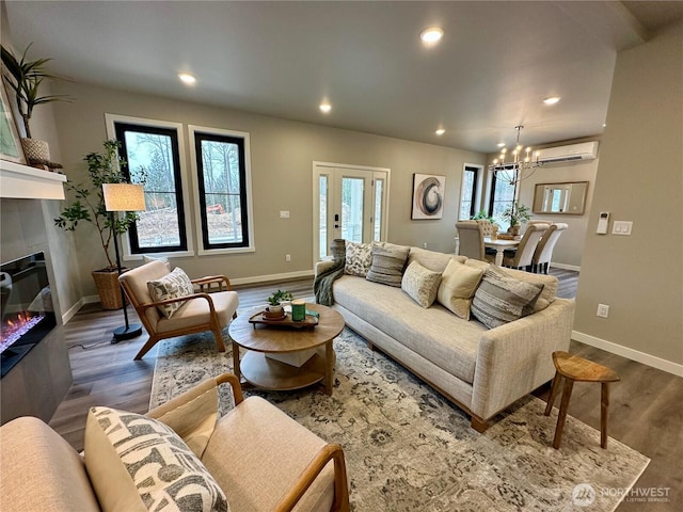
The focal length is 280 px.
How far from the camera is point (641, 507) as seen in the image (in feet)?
4.25

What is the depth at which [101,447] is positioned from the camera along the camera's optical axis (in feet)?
2.28

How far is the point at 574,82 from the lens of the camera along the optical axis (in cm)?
311

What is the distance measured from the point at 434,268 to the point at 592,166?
5260 mm

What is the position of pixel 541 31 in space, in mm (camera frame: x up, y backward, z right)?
(1774, -2225, 1580)

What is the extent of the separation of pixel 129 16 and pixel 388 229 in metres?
4.95

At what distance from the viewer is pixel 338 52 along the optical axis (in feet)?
8.41

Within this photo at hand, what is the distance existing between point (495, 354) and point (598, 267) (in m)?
2.00

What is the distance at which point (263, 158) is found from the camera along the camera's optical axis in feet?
14.6

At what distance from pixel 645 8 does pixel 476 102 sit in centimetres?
182

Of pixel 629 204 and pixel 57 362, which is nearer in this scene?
pixel 57 362

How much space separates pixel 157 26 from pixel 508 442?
379cm

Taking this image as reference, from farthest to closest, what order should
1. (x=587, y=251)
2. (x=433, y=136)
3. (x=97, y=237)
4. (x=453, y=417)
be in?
1. (x=433, y=136)
2. (x=97, y=237)
3. (x=587, y=251)
4. (x=453, y=417)

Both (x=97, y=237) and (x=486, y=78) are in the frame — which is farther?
(x=97, y=237)

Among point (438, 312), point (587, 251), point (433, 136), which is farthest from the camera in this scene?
point (433, 136)

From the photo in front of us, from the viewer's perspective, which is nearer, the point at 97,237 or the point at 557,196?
the point at 97,237

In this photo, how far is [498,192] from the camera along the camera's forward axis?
729 centimetres

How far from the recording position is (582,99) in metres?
3.60

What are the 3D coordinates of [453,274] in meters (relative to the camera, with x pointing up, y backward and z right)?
(-0.15, -2.32, 0.92)

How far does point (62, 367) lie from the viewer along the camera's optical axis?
198 cm

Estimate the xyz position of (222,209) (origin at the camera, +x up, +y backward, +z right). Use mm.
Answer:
(718, -4359, -1841)

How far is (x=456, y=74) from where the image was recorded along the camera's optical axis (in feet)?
9.66

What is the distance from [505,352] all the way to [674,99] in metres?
2.47
